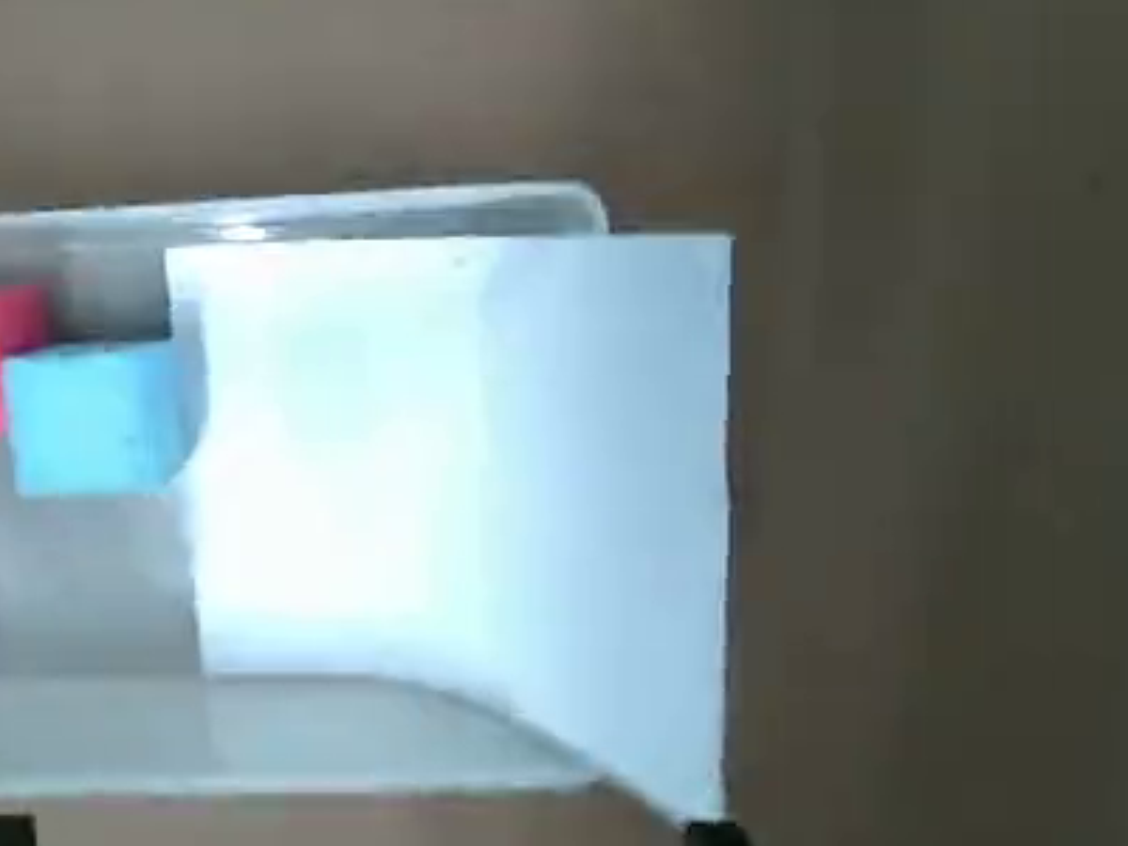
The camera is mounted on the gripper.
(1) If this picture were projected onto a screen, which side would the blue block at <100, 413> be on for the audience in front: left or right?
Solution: left
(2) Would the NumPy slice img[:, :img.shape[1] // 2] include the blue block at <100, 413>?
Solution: yes
